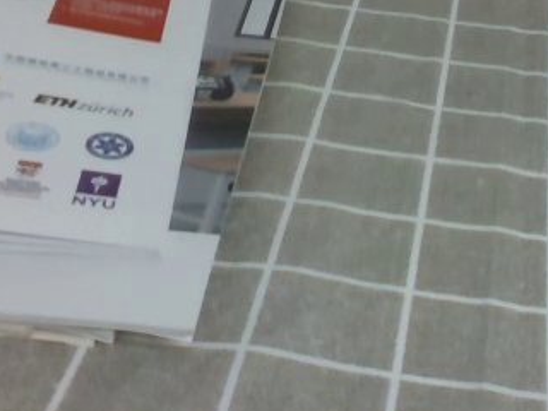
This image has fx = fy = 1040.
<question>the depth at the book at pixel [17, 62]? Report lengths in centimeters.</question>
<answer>Around 43.4 cm.</answer>
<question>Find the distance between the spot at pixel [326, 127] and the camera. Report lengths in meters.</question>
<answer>Maybe 0.442 m.</answer>
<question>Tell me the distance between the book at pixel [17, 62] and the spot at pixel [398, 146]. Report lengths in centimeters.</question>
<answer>Looks like 15.8 cm.</answer>
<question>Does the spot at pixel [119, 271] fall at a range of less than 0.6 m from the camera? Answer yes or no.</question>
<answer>yes</answer>
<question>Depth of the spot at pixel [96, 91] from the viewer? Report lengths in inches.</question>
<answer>16.9 in or so.</answer>
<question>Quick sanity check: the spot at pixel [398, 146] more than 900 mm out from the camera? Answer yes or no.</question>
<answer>no</answer>
